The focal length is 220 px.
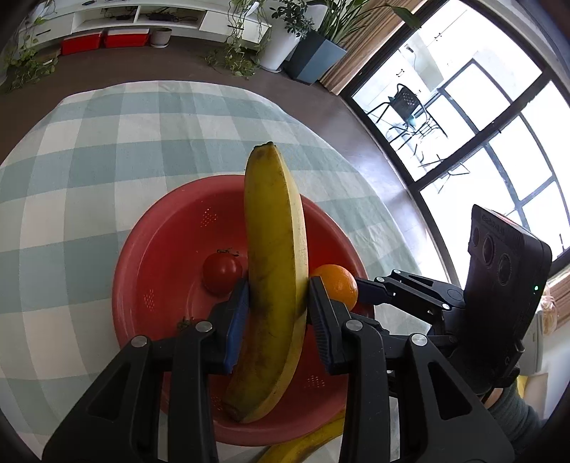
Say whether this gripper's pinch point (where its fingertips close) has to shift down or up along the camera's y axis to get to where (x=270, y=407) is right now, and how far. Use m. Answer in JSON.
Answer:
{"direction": "down", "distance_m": 0.068}

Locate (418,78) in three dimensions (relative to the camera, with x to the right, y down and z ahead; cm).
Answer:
(202.9, -215.0, 212.3)

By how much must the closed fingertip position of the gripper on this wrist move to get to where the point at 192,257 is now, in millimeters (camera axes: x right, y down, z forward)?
(-69, -10, 40)

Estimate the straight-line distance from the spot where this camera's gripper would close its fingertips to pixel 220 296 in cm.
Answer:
6.6

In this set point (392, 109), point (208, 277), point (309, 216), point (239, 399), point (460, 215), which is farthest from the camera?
point (392, 109)

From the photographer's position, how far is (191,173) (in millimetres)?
220

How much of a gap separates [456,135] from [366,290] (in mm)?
3444

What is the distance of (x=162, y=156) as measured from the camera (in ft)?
0.69

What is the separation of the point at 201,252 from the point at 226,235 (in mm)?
27

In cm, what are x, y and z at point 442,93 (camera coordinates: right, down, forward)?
(262.8, -213.9, 224.9)

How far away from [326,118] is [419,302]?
1829mm

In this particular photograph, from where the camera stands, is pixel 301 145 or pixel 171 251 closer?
pixel 171 251

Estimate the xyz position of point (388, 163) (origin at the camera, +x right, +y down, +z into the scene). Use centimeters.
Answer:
(110.7, -64.3, 194.0)

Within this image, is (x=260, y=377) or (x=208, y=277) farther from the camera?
(x=208, y=277)

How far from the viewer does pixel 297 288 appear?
4.13 inches

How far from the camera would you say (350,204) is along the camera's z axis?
339 mm

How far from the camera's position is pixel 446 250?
5.401 ft

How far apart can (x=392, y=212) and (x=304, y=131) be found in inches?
53.74

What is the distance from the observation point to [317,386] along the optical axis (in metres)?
0.14

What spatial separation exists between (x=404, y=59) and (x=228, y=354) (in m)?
3.16

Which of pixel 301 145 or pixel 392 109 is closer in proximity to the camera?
pixel 301 145

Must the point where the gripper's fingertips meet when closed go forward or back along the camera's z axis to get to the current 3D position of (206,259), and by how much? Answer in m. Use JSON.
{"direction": "forward", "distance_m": 0.038}

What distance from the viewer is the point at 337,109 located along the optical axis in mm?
1934

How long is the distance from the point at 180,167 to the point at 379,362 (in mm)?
239

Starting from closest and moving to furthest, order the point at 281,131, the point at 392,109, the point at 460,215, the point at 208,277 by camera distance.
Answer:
the point at 208,277, the point at 281,131, the point at 460,215, the point at 392,109

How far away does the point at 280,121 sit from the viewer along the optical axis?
0.35 meters

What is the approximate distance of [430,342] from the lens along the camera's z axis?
0.06m
